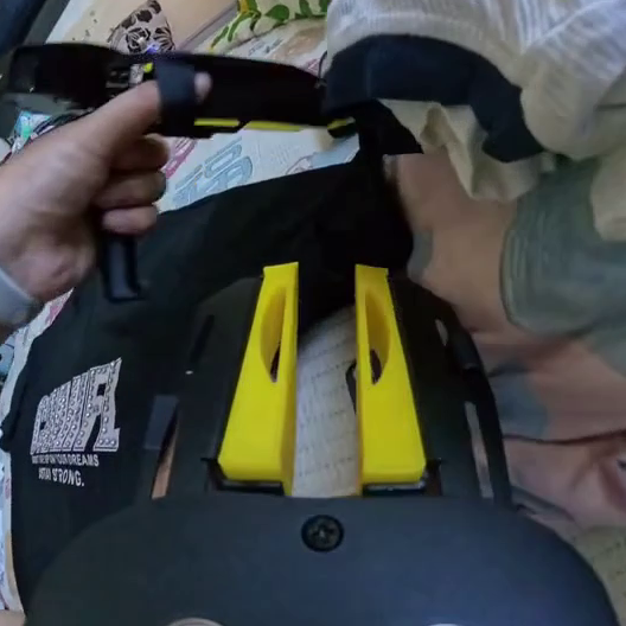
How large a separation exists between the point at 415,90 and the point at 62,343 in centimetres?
58.2

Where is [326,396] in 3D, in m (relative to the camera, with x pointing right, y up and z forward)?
(0.007, -0.047, 0.183)

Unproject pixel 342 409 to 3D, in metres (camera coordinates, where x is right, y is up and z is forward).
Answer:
(0.015, -0.052, 0.175)

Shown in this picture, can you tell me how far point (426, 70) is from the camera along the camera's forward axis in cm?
6.9

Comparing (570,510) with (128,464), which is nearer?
(570,510)

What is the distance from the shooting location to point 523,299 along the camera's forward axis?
87mm

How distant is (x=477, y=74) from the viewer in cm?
6.3

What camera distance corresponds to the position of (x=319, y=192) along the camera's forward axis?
0.798 ft

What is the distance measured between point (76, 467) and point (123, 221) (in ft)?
0.94

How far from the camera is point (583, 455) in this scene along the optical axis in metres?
0.08

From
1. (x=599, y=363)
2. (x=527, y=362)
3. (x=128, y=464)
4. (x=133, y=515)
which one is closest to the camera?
(x=133, y=515)

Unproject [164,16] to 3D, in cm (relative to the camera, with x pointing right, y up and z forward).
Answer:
(-71.3, 133.0, 105.1)

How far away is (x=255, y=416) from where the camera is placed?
0.07m

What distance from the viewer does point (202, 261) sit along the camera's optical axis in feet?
0.95

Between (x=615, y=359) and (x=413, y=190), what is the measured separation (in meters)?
0.12

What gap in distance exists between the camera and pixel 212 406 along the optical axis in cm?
7.4

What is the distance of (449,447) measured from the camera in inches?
2.53

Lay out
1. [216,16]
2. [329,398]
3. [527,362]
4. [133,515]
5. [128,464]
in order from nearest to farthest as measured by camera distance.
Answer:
[133,515] → [527,362] → [329,398] → [128,464] → [216,16]

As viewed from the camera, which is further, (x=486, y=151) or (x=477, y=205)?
(x=477, y=205)

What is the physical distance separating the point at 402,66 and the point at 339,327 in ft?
0.48

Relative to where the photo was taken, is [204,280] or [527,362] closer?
[527,362]

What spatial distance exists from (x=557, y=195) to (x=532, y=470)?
0.291 ft

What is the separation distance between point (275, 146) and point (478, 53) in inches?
11.72
